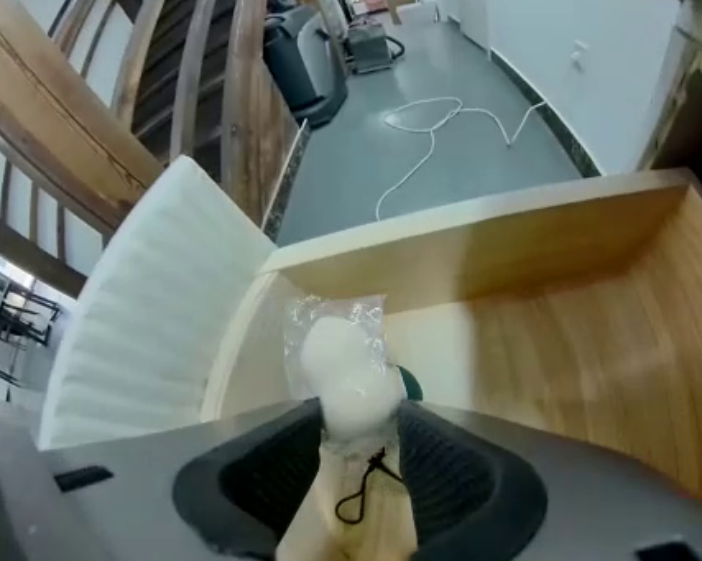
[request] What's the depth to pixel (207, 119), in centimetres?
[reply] about 89.1cm
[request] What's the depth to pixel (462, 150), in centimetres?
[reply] about 98.5cm
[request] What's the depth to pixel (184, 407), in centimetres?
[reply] about 10.4cm
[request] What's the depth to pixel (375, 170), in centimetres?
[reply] about 110.1cm
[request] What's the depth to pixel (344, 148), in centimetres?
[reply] about 126.9cm
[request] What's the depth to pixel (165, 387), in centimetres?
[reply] about 9.7cm
